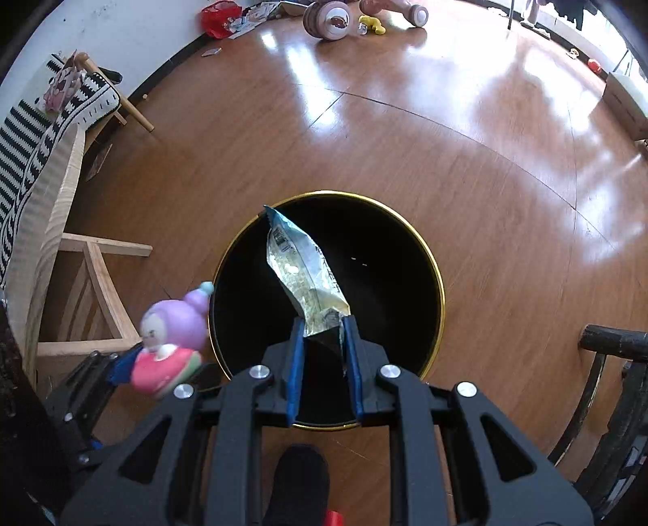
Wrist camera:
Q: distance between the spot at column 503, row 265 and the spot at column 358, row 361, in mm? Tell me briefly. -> Best guess: 533 mm.
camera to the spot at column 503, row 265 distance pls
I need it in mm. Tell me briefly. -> 452 mm or so.
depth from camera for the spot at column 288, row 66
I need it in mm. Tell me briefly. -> Roughly 782 mm from the viewpoint.
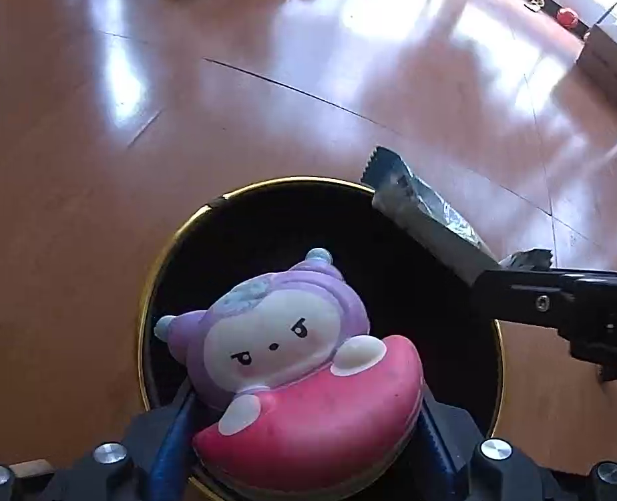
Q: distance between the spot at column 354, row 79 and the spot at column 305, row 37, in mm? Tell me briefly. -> Best guess: 192 mm.
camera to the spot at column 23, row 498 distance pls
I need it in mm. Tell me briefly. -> 56 mm or so.
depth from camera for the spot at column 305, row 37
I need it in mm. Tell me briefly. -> Roughly 925 mm from the viewpoint.
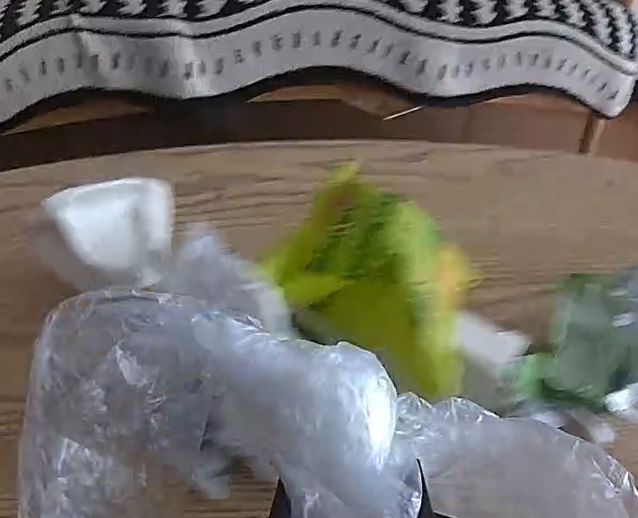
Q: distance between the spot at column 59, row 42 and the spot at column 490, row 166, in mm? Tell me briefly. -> Best guess: 672 mm.
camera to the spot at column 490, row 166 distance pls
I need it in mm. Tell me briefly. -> 417 mm or so.
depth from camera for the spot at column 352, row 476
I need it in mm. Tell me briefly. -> Roughly 87 mm from the viewpoint.
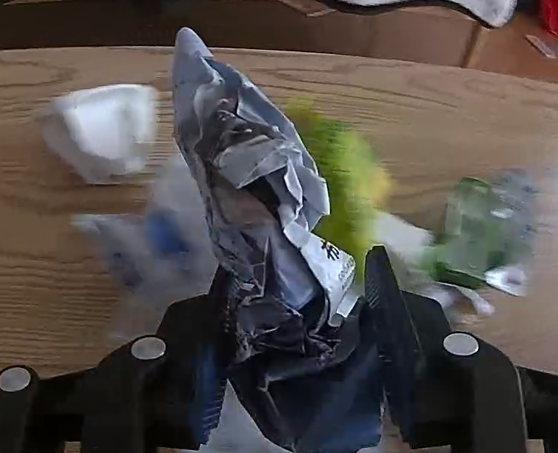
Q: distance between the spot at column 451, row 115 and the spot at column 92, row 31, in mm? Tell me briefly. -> Best guess: 728 mm.
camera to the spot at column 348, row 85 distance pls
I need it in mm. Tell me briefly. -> 391 mm or so.
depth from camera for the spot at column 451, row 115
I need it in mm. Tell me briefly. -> Roughly 391 mm from the viewpoint.
